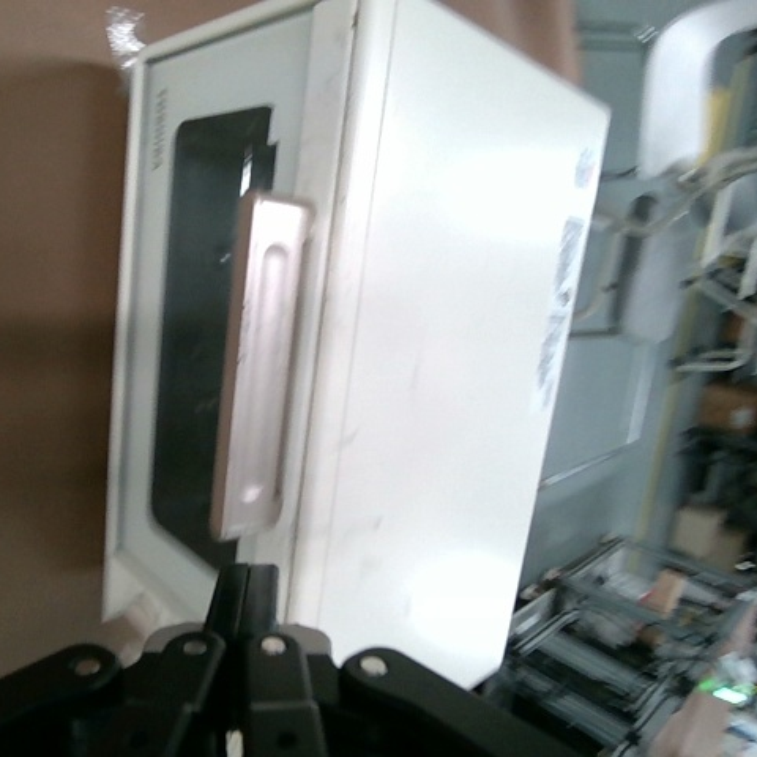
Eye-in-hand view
[request] How long is the silver bar handle?
Options: 13 in | 20 in | 5 in | 8 in
[reply] 5 in
[request] Ranking the silver bar handle and the oven door by distance from the camera, which comes out farther?
Options: the silver bar handle | the oven door
[reply] the oven door
[request] the depth at the small cream-white toaster oven?
Options: 11 in | 4 in | 7 in | 18 in
[reply] 11 in
[request] Compute the norm of the vector from the small cream-white toaster oven near (447, 346) to the silver bar handle near (257, 365).
Options: 4 in | 6 in | 3 in | 8 in
[reply] 4 in
[request] Can the hand, opened 1.5 in, get around the silver bar handle?
Options: Yes | No
[reply] Yes
